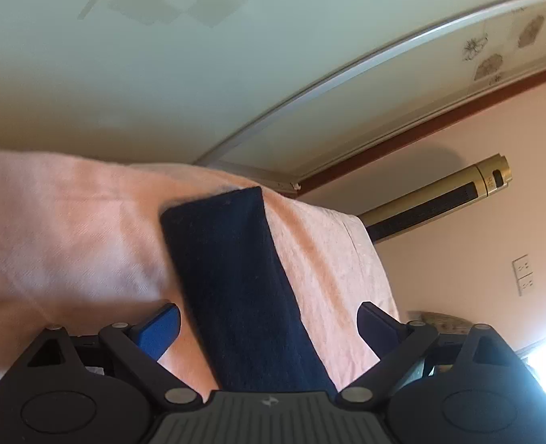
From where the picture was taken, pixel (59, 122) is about 349 millimeters away.
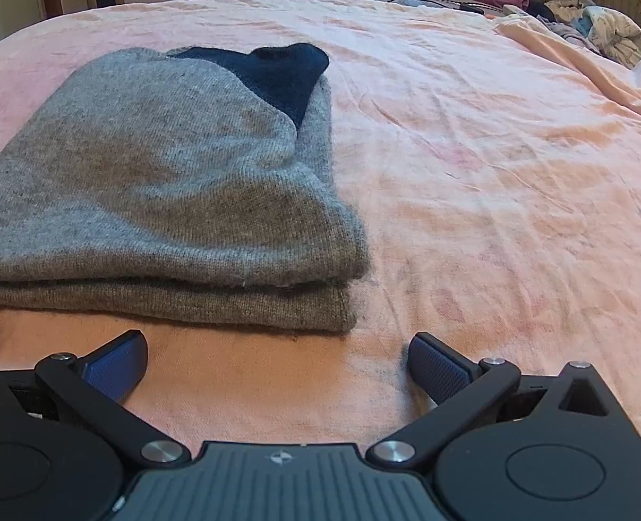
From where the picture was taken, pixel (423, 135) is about 265 millimeters away.
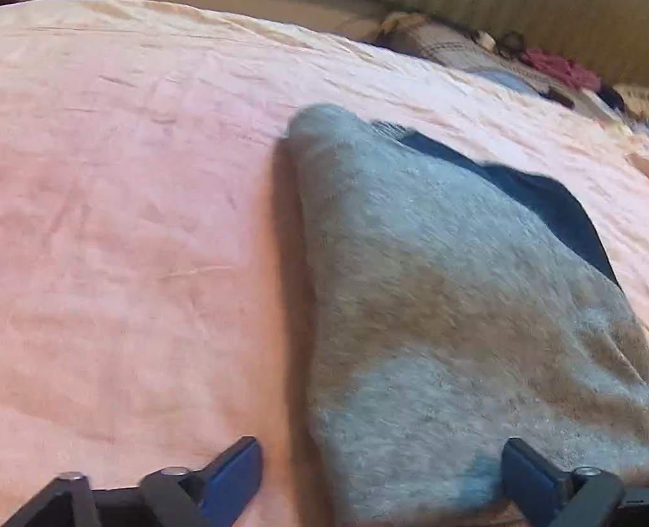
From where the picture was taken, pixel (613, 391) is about 168 millimeters away.
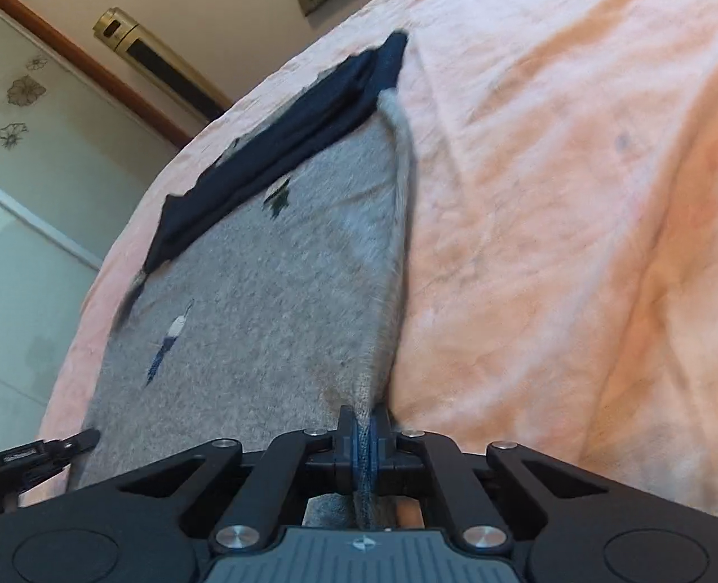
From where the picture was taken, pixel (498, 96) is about 209 millimeters away.
